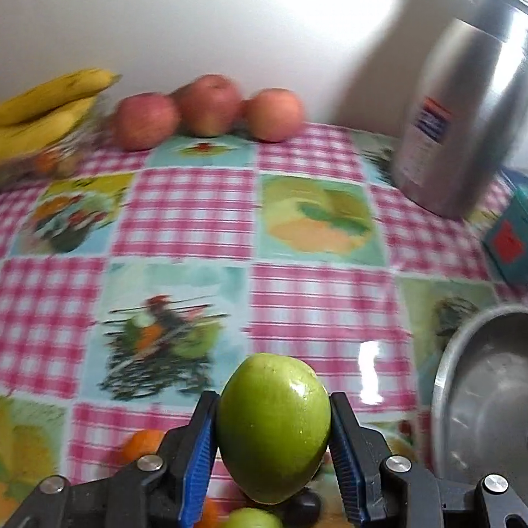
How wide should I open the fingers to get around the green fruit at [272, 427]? Just about 3.4 centimeters.
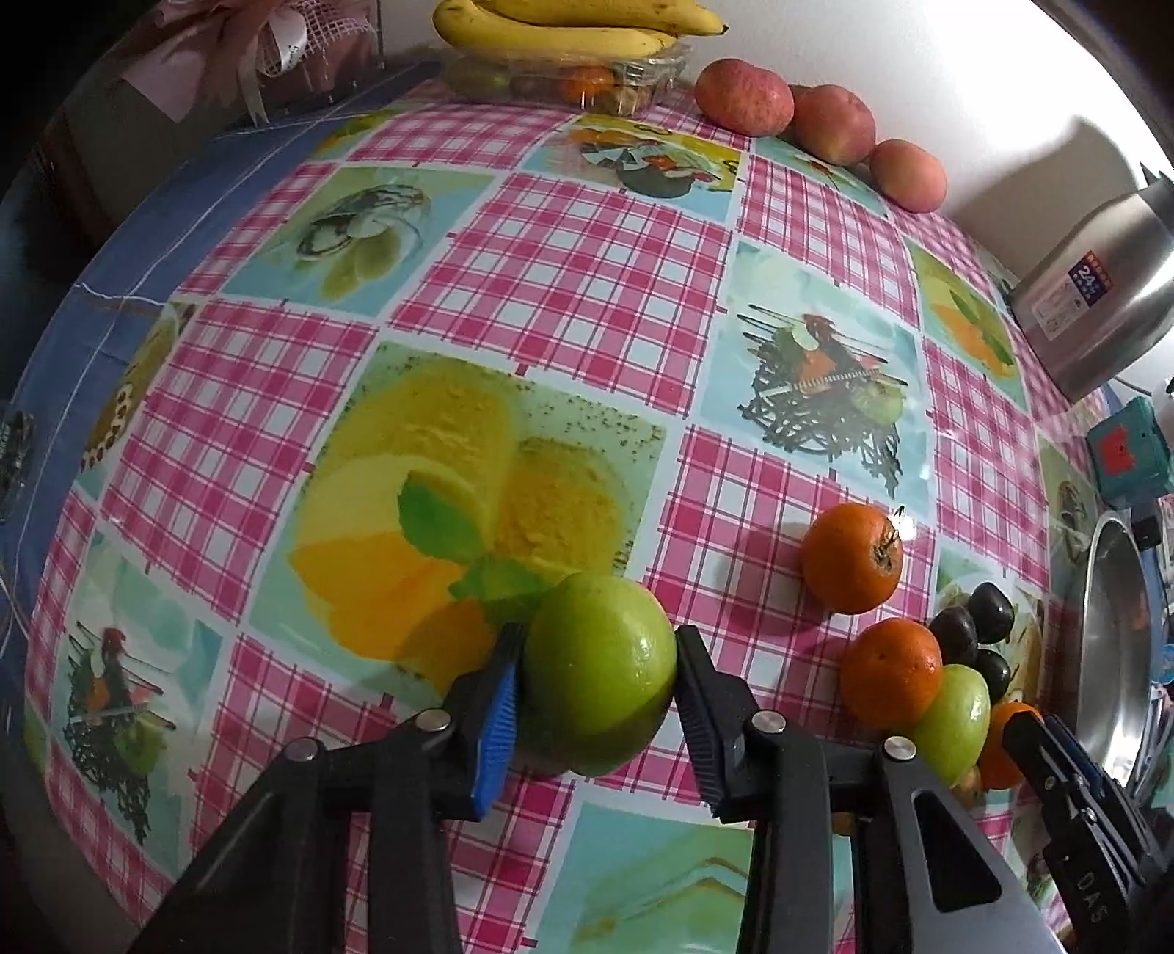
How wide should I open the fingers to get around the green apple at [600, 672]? Just about 3.5 centimeters.
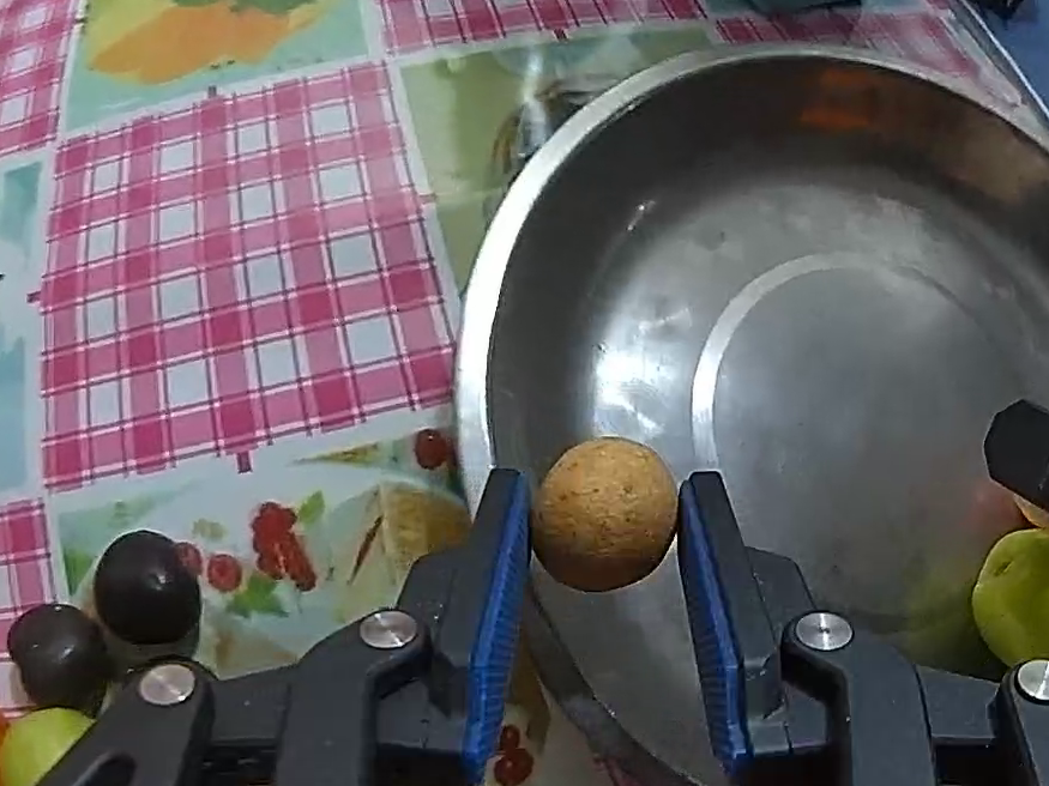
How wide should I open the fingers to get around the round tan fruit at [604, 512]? Just about 2.2 centimeters.
